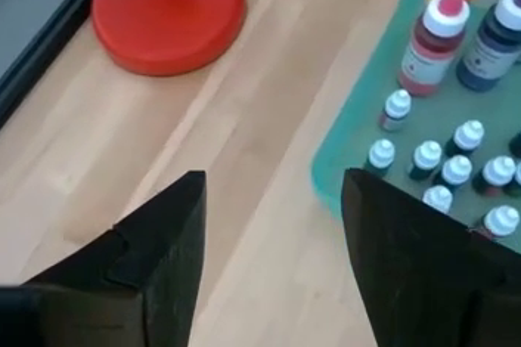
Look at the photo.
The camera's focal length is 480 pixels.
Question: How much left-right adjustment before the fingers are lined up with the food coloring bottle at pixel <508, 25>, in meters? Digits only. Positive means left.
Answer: -0.176

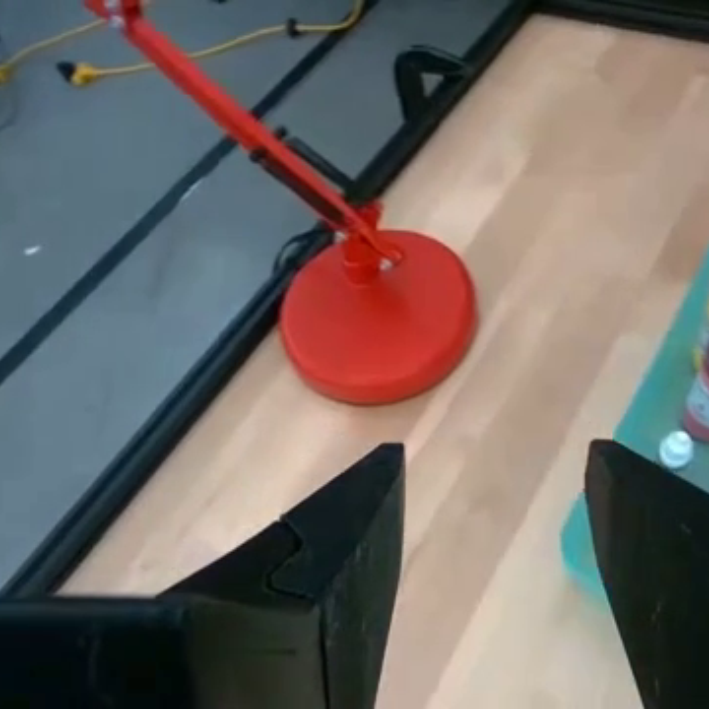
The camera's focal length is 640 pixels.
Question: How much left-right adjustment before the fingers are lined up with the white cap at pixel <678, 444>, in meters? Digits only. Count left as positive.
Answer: -0.124

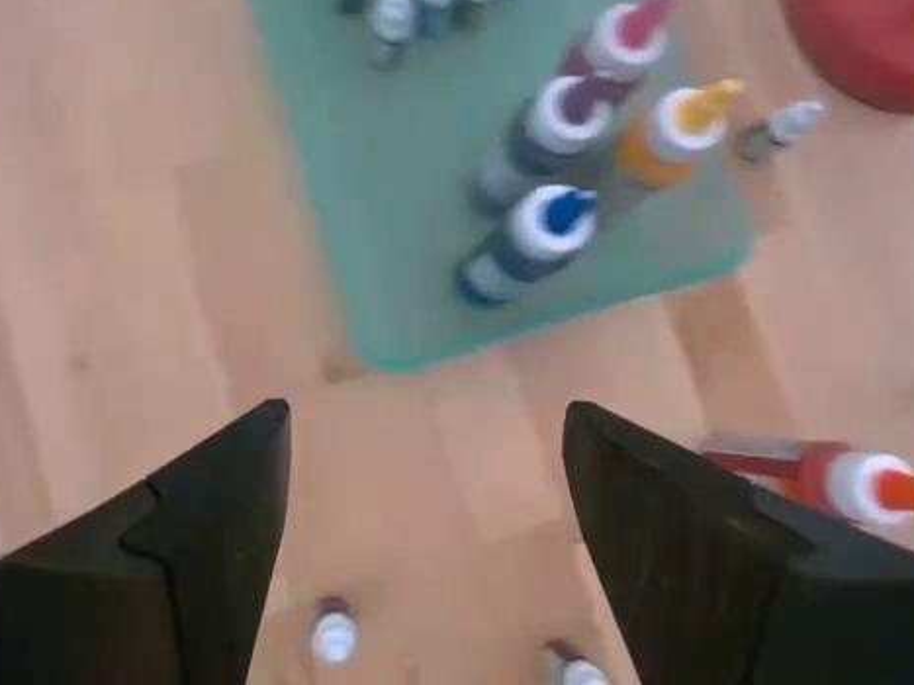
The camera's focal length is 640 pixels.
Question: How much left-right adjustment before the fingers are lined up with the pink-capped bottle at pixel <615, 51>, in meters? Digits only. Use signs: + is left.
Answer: -0.084

